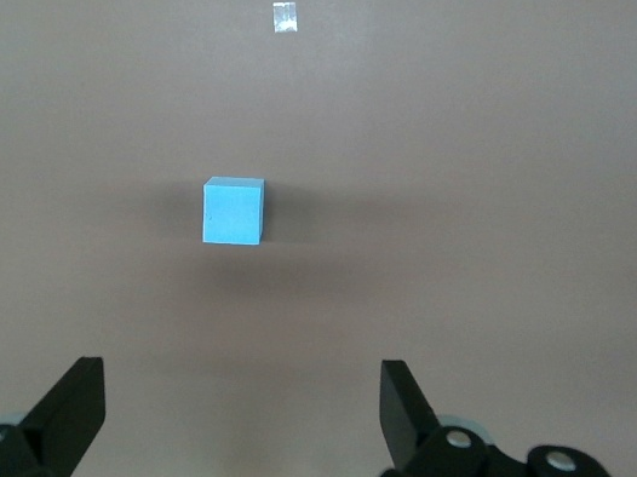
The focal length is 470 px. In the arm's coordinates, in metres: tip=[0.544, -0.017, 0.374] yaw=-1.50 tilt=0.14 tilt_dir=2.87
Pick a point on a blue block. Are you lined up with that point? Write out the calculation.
Blue block: at (234, 201)
Going straight down, the gripper lands at: (279, 174)
Gap right in the image: about -0.045 m
Gap up in the image: about -0.017 m
Image right, in the arm's axes = (cos(yaw), sin(yaw)) = (cos(-1.50), sin(-1.50)) = (0.071, -0.997)
Image up, in the arm's axes = (-sin(yaw), cos(yaw)) = (0.997, 0.071)
Move = gap right * image right + gap up * image up = -0.045 * (0.071, -0.997) + (-0.017) * (0.997, 0.071) = (-0.020, 0.044) m
Goal = tip + move = (0.544, -0.017) + (-0.020, 0.044) = (0.524, 0.027) m
Distance to move = sqrt((-0.020)^2 + 0.044^2) = 0.048 m
Lined up (within 0.02 m)? 0.048 >= 0.02, so no
